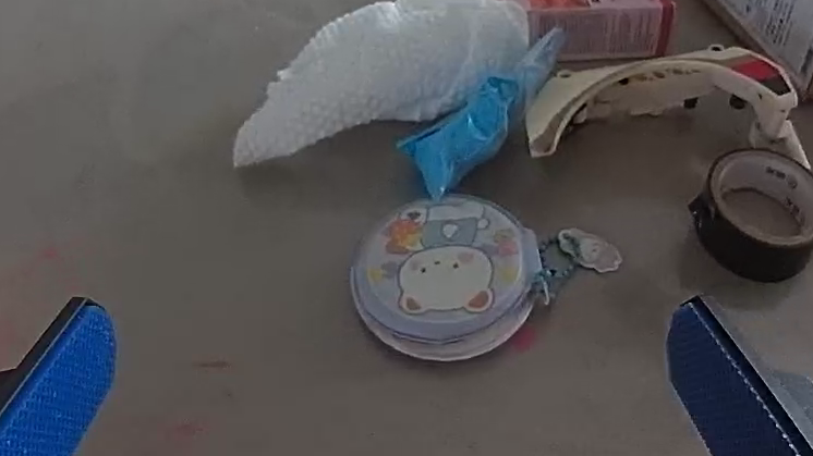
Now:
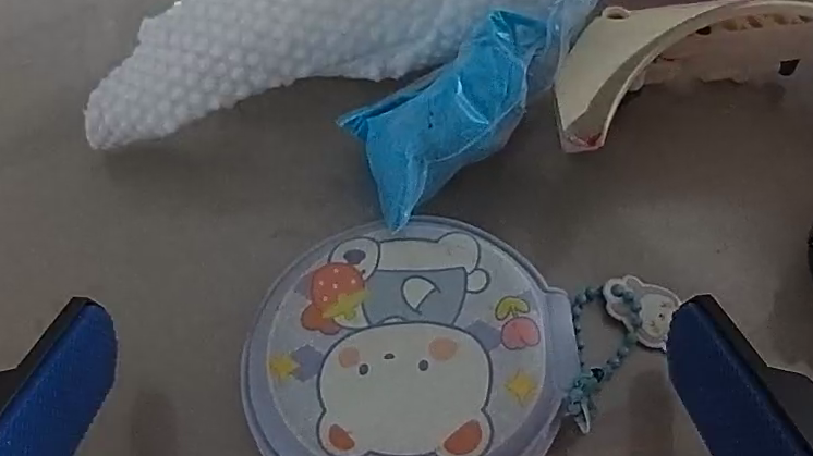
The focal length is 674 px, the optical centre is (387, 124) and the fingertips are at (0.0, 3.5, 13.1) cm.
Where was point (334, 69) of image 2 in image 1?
[393, 113]
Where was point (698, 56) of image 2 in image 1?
[623, 98]
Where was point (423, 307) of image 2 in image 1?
[454, 238]
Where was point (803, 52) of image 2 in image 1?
[700, 93]
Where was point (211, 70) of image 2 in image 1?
[320, 114]
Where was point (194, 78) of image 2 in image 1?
[309, 119]
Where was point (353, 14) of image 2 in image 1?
[405, 79]
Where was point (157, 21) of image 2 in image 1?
[279, 84]
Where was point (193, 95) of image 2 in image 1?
[309, 129]
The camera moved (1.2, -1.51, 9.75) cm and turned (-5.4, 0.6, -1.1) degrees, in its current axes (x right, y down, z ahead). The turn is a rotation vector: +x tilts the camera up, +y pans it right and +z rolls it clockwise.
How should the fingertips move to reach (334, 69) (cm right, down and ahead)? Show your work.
In image 1: (393, 113)
Lens distortion: small
Corrected for the turn = (393, 113) rotated by (5.4, -0.6, 1.1) degrees = (387, 49)
Shift in x = 387 − 334 = 53 px
Pixels from centre = 387 − 387 = 0 px
Depth = (focal length × move right − pixels from centre × move ahead) / shift = (674 × 1.2 − 0 × 9.75) / 53 = (808.8 − 0) / 53 = 808.8 / 53 = 15.3 cm
Right of the camera = (x − centre x) × depth / focal length = (334 − 387) × 15.3 / 674 = -1.2 cm
Down from the camera = (y − centre y) × depth / focal length = (69 − 124) × 15.3 / 674 = -1.2 cm
Offset = (right, down, depth) − fingertips = (-1.2, -1.2, 15.3) − (0.0, 3.5, 13.1) = (-1.2, -4.7, 2.2) cm
Is that point where the fingertips would close? no
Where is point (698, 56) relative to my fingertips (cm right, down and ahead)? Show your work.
In image 1: (623, 98)
Lens distortion: too large to triangulate
Depth ≈ 16.1 cm
Right of the camera ≈ 8.1 cm
Down from the camera ≈ -1.8 cm
Offset = (right, down, depth) − fingertips = (8.1, -1.8, 16.1) − (0.0, 3.5, 13.1) = (8.1, -5.3, 3.0) cm
Is that point where the fingertips would close? no
